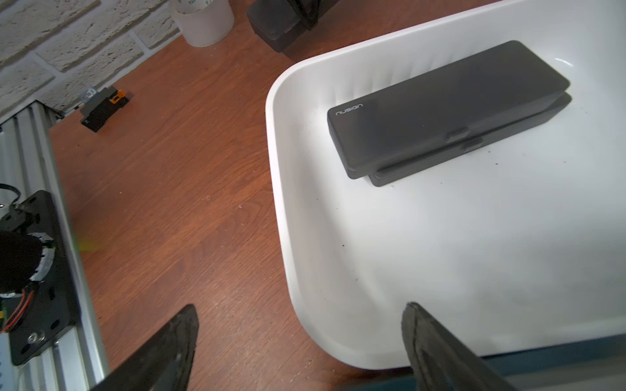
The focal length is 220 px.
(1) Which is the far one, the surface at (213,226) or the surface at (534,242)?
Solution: The surface at (213,226)
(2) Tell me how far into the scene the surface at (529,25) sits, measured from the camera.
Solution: 22.8 cm
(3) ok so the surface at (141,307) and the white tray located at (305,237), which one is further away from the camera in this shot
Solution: The surface at (141,307)
